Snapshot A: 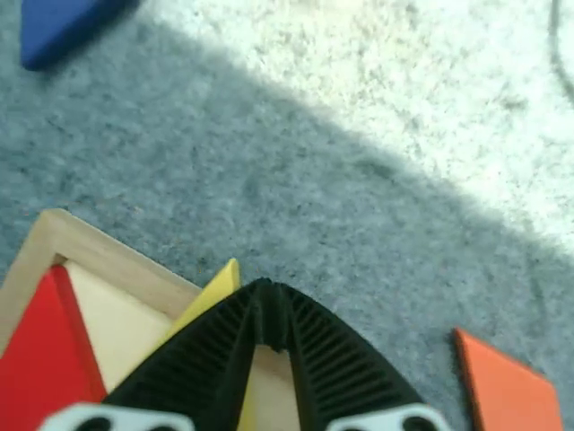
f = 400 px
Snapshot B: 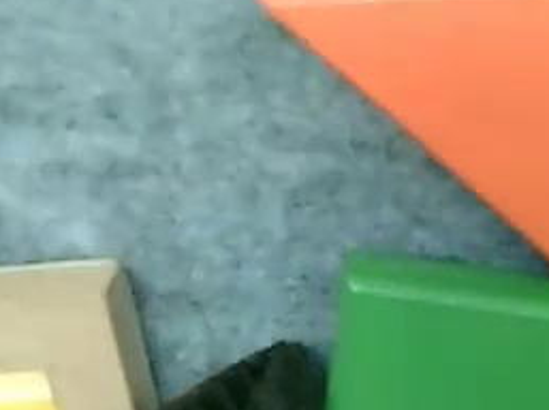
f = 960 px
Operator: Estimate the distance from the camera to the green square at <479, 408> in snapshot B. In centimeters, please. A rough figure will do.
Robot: That's 11 centimetres.
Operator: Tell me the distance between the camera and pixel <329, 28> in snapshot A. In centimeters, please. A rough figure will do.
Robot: Close to 12 centimetres.
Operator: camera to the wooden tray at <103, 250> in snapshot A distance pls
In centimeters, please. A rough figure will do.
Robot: Roughly 13 centimetres from the viewpoint.
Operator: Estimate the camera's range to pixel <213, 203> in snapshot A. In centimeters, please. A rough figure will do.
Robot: Depth: 13 centimetres.
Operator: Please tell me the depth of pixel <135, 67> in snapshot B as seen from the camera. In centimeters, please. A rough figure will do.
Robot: That's 11 centimetres.
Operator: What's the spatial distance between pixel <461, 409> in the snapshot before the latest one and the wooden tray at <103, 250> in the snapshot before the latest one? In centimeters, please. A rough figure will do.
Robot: approx 13 centimetres
